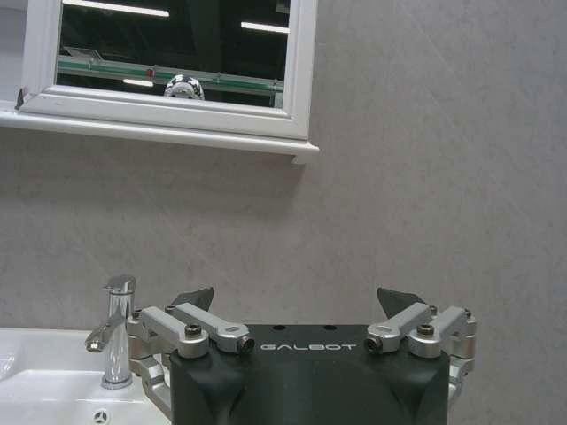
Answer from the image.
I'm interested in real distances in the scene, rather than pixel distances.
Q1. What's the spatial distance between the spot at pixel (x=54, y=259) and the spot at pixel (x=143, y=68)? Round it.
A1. around 39 cm

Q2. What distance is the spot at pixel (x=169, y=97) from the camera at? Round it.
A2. around 58 cm

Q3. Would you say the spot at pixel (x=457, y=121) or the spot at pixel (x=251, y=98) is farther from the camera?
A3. the spot at pixel (x=457, y=121)

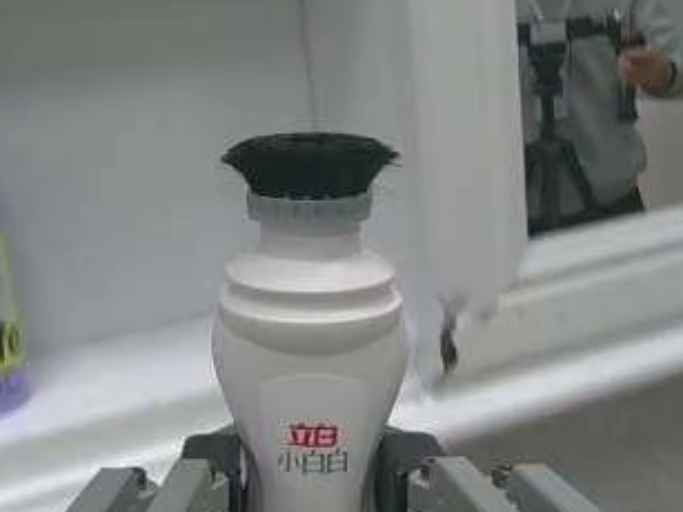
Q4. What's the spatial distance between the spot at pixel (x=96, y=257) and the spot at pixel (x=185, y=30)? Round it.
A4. around 11 cm

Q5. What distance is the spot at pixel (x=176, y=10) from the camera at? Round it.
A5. around 40 cm

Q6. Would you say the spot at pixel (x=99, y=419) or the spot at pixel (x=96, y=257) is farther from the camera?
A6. the spot at pixel (x=96, y=257)

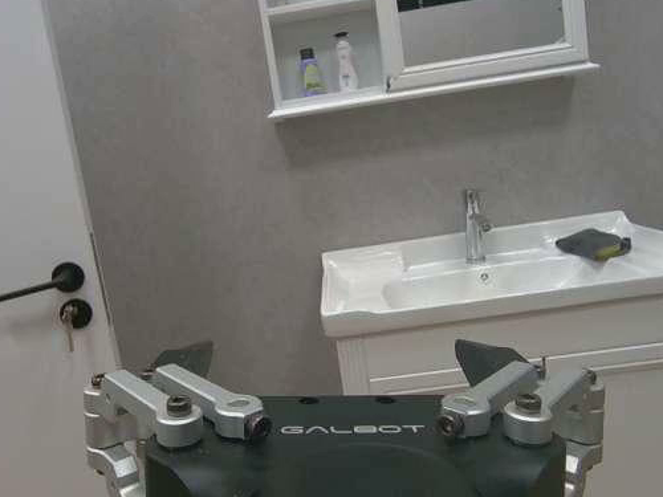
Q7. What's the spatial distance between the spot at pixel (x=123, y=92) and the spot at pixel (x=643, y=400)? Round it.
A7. around 74 cm

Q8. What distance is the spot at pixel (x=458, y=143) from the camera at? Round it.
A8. around 98 cm

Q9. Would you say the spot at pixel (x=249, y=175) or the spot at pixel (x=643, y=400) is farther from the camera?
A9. the spot at pixel (x=249, y=175)

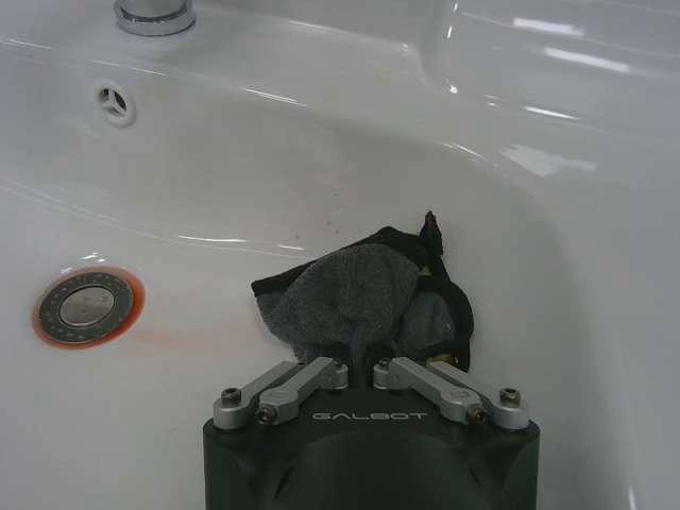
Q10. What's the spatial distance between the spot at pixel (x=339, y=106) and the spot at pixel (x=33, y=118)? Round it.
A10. around 20 cm

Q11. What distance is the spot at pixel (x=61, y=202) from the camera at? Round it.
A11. around 30 cm

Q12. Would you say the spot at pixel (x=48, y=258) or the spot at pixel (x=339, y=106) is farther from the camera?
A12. the spot at pixel (x=48, y=258)

